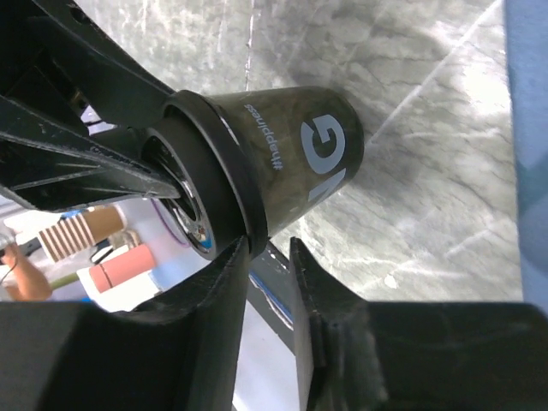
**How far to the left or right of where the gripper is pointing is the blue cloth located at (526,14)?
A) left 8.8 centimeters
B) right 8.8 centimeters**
B

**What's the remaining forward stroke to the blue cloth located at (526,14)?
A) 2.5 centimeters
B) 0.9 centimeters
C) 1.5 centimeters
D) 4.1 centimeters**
D

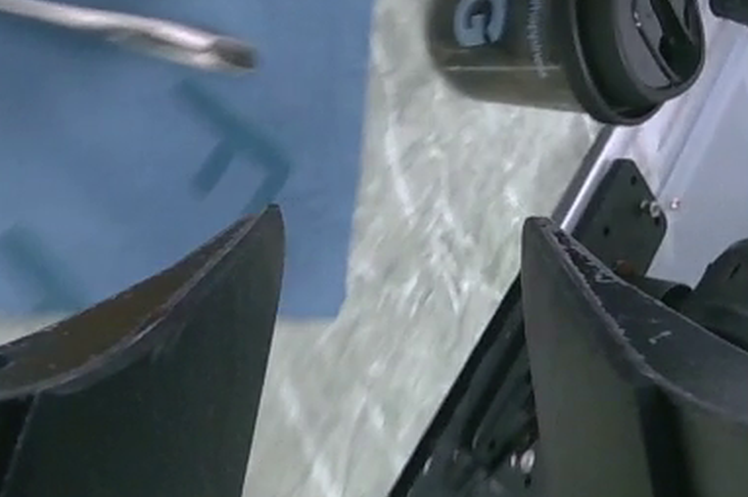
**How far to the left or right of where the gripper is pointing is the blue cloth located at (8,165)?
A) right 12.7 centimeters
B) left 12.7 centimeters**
B

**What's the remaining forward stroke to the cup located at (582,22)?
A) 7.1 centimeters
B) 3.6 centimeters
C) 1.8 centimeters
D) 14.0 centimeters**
D

